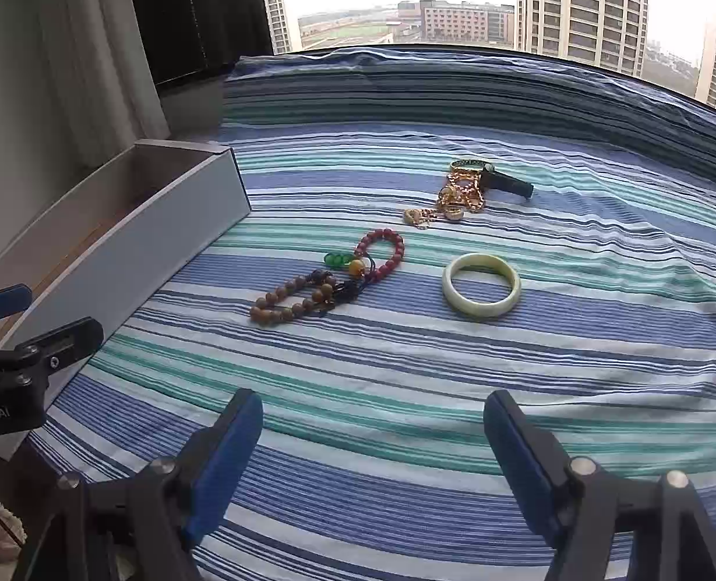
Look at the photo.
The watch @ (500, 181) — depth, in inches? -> In camera coordinates, the watch @ (500, 181) has a depth of 16.5 in.
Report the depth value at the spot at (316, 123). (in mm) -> Looking through the camera, the spot at (316, 123) is about 688 mm away.
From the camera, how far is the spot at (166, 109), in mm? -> The spot at (166, 109) sits 789 mm from the camera.
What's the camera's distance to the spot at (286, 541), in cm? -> The depth of the spot at (286, 541) is 19.8 cm.
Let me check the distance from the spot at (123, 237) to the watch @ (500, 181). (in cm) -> Measured point to point, the spot at (123, 237) and the watch @ (500, 181) are 45.5 cm apart.
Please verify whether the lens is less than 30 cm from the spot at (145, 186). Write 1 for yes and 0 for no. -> 0
